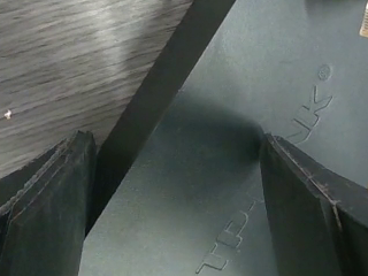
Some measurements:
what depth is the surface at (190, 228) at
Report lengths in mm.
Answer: About 154 mm
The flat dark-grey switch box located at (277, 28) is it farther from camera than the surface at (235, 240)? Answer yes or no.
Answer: No
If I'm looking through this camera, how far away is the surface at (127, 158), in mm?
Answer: About 141 mm
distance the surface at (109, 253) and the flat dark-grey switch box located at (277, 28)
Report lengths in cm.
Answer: About 8.8 cm
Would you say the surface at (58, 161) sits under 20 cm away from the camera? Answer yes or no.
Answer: Yes
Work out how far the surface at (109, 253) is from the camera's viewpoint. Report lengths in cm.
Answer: About 14.4 cm
